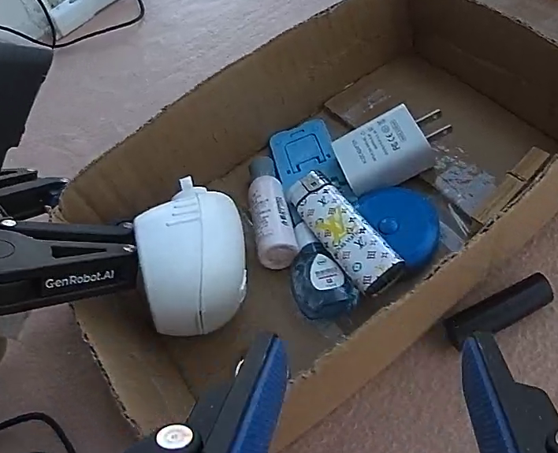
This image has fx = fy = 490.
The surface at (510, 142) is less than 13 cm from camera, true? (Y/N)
N.

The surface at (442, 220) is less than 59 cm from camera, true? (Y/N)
Y.

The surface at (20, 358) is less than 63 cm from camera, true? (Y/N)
Y.

